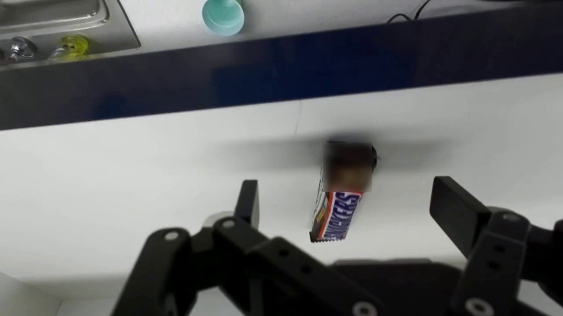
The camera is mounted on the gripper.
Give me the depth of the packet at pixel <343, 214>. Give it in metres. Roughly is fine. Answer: 0.23 metres
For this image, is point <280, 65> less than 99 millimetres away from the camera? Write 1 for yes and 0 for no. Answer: 0
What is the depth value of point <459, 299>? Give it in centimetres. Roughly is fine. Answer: 7 centimetres
